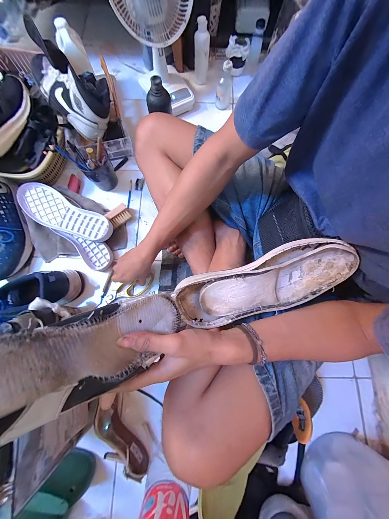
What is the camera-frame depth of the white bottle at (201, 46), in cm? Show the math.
Edge pixels: (202, 15), (202, 85)
Real size across the view ≈ 23.4 cm
Size in pixels = 85 − 15 = 70 px
Focal length ≈ 190 px
Distance from the camera = focal length × real size / size in pixels = 190 × 23.4 / 70 = 63.5 cm
